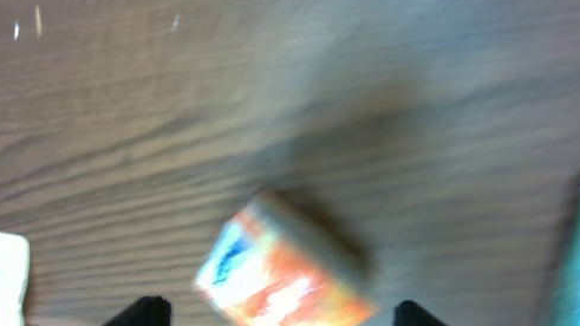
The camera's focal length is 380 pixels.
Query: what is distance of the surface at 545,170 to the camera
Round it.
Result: 6 inches
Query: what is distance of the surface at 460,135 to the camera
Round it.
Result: 7 inches
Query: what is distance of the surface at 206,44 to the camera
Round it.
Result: 7 inches
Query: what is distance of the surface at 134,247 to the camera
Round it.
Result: 8 inches
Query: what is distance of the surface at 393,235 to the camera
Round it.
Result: 7 inches
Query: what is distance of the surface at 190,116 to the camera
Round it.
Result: 8 inches
